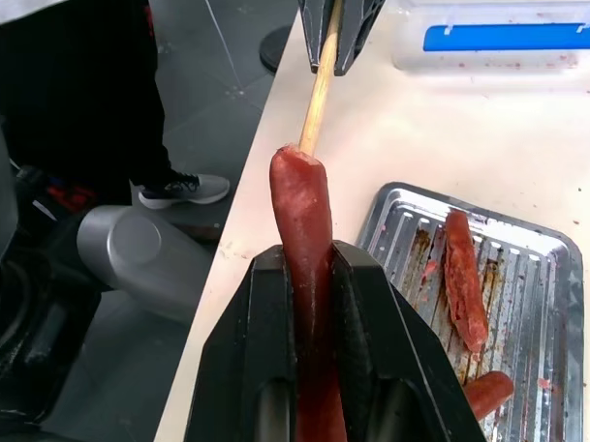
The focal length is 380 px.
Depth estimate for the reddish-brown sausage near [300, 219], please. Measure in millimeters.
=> Its depth is about 84 mm.
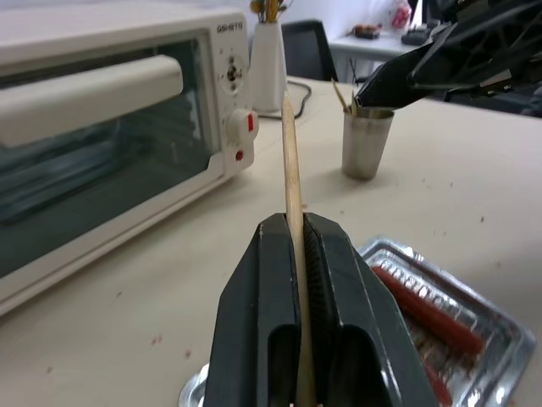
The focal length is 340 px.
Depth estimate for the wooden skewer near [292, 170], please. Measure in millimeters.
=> Its depth is about 111 mm.
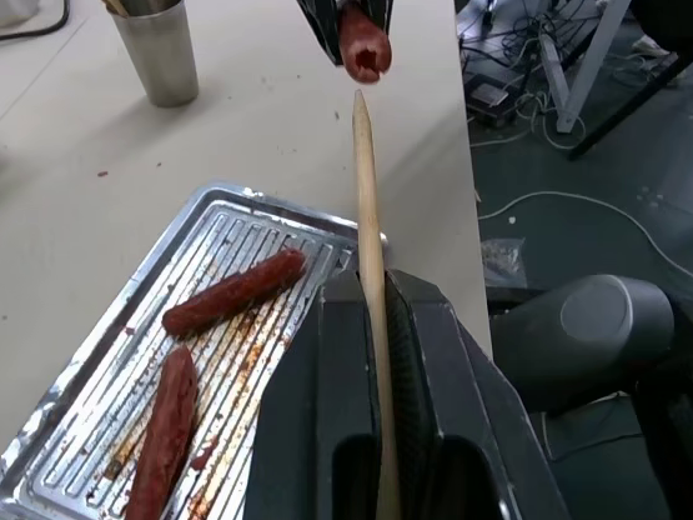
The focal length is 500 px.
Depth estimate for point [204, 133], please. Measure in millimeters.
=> Its depth is about 419 mm.
